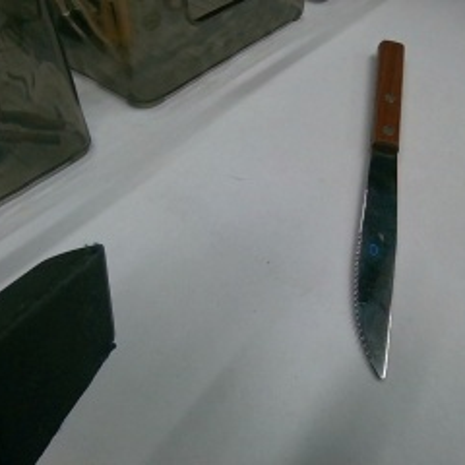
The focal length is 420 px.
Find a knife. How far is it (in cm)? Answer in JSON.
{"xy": [378, 223], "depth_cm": 17.3}
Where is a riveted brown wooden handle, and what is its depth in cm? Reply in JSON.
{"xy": [392, 51], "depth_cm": 24.4}
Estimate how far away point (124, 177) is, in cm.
18.2
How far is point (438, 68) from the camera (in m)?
0.26
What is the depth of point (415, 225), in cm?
18.0
